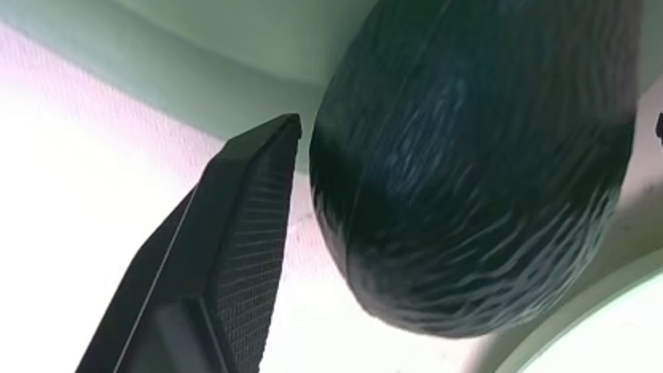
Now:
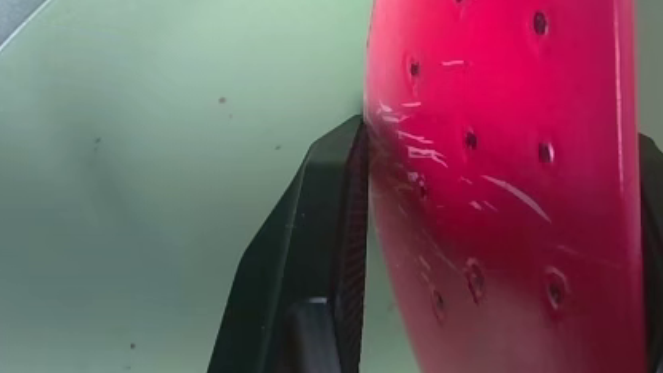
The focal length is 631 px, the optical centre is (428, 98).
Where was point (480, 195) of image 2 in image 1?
out of view
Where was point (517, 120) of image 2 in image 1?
out of view
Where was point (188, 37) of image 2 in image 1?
out of view
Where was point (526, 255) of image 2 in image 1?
out of view
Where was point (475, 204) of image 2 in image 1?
out of view
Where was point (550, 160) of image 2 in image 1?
out of view
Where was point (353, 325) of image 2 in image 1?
on the gripper
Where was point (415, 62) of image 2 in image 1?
out of view
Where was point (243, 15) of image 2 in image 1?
out of view
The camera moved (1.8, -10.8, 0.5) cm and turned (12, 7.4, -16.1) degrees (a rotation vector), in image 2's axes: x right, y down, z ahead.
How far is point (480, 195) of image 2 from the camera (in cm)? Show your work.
Match in image 1: out of view, so can't triangulate
Depth by eye ≈ 10.1 cm
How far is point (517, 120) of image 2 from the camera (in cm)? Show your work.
Match in image 1: out of view, so can't triangulate
Depth by eye ≈ 9.2 cm
